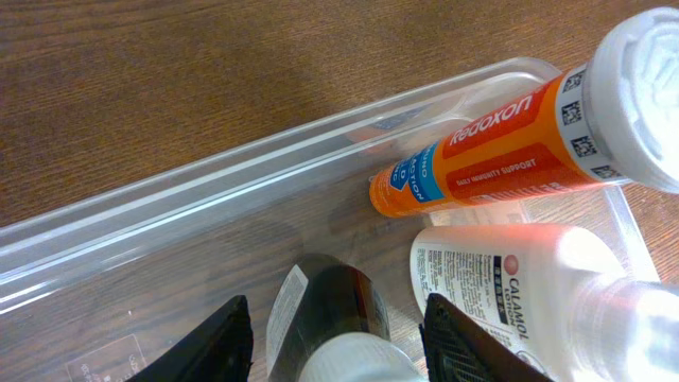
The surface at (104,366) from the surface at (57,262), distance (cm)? 5.3
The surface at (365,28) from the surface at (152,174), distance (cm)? 14.7
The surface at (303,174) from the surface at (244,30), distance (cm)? 8.8
